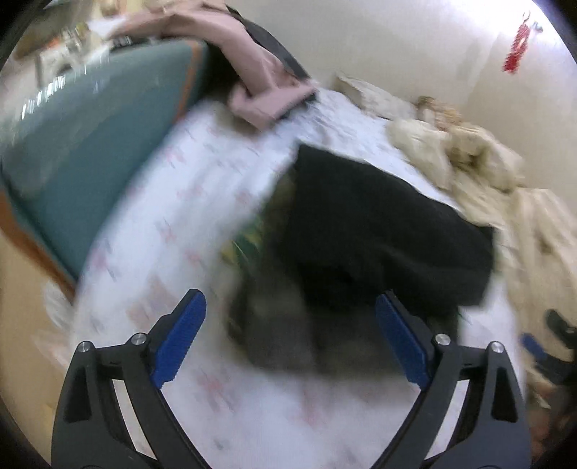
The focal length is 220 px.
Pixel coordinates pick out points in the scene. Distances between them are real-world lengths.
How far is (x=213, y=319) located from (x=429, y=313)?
0.786 feet

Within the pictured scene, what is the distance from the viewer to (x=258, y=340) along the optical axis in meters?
0.17

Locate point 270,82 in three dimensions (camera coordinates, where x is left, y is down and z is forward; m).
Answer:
(0.048, -0.370, 0.461)

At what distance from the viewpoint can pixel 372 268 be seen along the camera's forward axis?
17.2 centimetres

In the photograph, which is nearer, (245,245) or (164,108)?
(245,245)

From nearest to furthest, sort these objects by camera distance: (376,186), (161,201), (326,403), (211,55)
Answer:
(376,186) → (326,403) → (161,201) → (211,55)

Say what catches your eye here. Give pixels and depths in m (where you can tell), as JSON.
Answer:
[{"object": "folded camouflage pants", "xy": [289, 339], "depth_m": 0.179}, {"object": "flowered bed sheet", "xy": [180, 202], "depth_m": 0.287}, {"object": "crumpled cream duvet", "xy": [487, 170]}, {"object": "folded black pants", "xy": [379, 231], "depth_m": 0.172}]

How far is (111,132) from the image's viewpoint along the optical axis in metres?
0.18

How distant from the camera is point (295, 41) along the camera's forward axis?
829 millimetres

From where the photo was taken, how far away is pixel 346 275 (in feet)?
0.56

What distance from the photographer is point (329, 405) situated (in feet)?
0.65

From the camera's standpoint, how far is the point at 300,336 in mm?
186

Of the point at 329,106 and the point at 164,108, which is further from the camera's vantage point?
the point at 329,106

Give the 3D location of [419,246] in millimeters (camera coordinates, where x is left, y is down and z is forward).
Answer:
(-124, 14, 186)

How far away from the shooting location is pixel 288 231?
15.9cm

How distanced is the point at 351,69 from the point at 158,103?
1.11 metres

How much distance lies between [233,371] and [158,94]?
0.41 metres

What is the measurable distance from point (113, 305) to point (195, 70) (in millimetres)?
488
